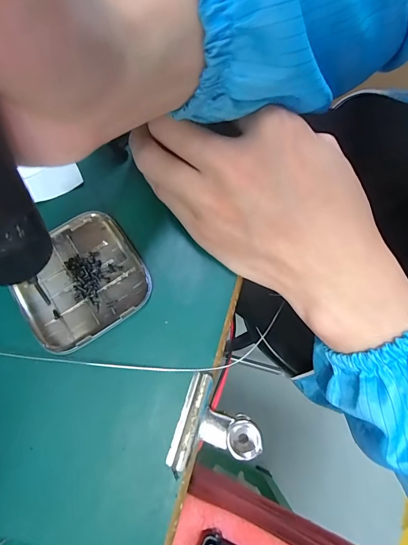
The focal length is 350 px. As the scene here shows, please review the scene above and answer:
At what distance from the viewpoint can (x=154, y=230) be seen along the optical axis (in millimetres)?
210

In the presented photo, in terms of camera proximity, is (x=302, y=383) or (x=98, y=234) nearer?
(x=98, y=234)

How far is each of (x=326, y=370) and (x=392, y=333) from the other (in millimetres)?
59

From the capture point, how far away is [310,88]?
0.525ft

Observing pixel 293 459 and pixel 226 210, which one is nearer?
pixel 226 210

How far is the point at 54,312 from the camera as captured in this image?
0.20m

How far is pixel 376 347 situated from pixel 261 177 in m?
0.11

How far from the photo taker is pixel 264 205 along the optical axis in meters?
0.17

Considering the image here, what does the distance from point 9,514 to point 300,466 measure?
64.1 centimetres

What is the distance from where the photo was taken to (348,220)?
17.8cm

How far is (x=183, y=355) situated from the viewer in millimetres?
197

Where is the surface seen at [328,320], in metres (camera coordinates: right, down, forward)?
(0.064, 0.025, 0.190)

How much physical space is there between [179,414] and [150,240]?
10.1 centimetres

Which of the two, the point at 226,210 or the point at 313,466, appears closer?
the point at 226,210

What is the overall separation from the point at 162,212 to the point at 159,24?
107mm

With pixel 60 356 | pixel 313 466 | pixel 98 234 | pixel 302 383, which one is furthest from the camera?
pixel 313 466

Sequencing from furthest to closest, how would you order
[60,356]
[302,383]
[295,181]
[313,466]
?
[313,466] → [302,383] → [60,356] → [295,181]

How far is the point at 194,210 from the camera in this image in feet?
0.61

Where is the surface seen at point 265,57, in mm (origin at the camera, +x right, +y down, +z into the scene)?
(25, -88, 143)

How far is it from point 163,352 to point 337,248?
0.11m

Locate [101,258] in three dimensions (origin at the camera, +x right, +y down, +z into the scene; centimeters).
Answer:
(-6.3, -0.9, 20.6)

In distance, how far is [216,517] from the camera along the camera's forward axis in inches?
12.75

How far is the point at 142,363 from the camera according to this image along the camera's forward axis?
0.637 ft
